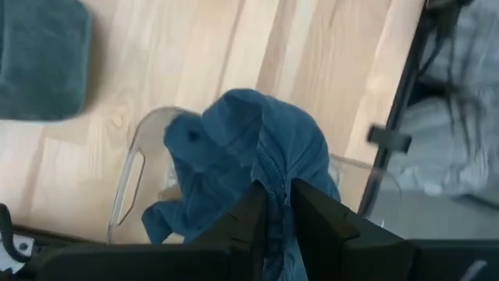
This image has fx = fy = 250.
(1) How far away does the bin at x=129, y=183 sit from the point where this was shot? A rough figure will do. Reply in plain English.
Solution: It's about 320mm away.
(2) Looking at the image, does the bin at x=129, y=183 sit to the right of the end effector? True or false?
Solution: false
